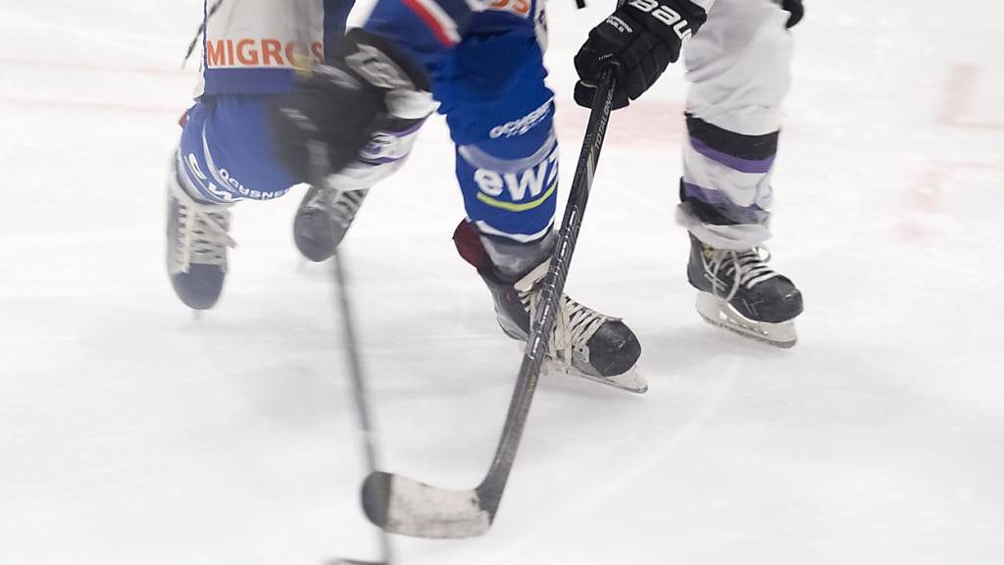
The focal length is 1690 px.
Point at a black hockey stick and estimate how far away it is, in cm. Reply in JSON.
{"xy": [483, 502], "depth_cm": 319.0}
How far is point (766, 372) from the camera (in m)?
4.092
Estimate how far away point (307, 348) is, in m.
4.067
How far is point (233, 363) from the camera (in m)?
3.934
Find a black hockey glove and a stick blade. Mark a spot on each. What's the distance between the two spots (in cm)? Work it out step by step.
Black hockey glove: pixel (340, 104), depth ≈ 307.0 cm
Stick blade: pixel (423, 508), depth ≈ 303.9 cm
Gap in the image plane ≈ 74.6 cm
Depth gap = 307.0 - 303.9 = 3.1 cm
Total distance = √(gap in the image plane² + depth gap²) = √(74.6² + 3.1²) = 74.7 cm
